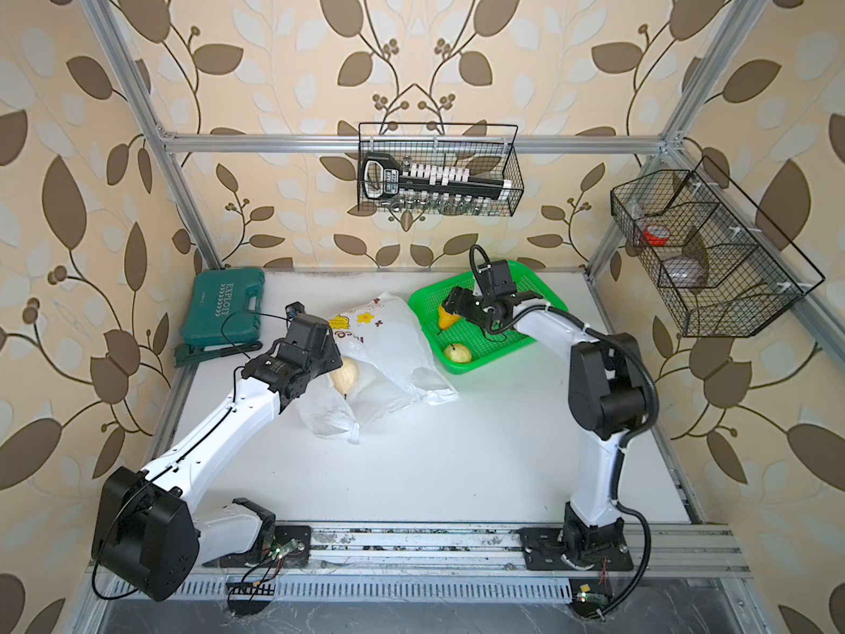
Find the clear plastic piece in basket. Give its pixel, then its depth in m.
(675, 272), 0.737 m
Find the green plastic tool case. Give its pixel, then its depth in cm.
(224, 308), 108.2 cm
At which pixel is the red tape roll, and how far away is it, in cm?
(658, 236), 83.1 cm
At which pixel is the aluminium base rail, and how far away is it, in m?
(683, 563), 0.746 m
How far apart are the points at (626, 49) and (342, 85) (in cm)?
58.9
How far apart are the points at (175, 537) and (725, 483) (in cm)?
99.2
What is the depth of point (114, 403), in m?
0.81
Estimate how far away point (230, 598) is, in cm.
71.3
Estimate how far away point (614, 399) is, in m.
0.55
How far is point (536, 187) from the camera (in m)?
1.05
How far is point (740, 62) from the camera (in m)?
0.77
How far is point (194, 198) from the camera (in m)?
1.08
